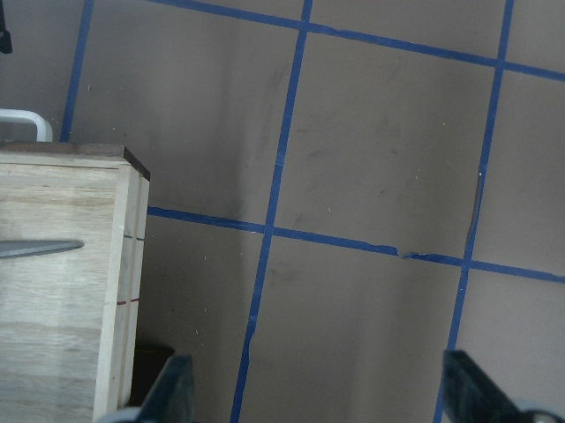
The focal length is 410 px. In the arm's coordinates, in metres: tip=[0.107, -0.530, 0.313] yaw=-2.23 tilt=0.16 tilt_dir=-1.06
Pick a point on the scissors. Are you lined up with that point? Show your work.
Scissors: at (11, 248)
Spot straight below the gripper: (281, 273)
Offset right in the image ~ -0.236 m
Offset up in the image ~ 0.040 m
Image right, in the arm's axes = (cos(yaw), sin(yaw)) = (cos(-2.23), sin(-2.23)) = (-0.612, -0.790)
Image up, in the arm's axes = (-sin(yaw), cos(yaw)) = (0.790, -0.612)
Move = offset right * image right + offset up * image up = -0.236 * (-0.612, -0.790) + 0.040 * (0.790, -0.612) = (0.176, 0.162) m
Target = tip + move = (0.107, -0.530) + (0.176, 0.162) = (0.283, -0.368) m
Length of the move = sqrt(0.176**2 + 0.162**2) = 0.239 m
Lined up (within 0.02 m)? 0.239 >= 0.02, so no
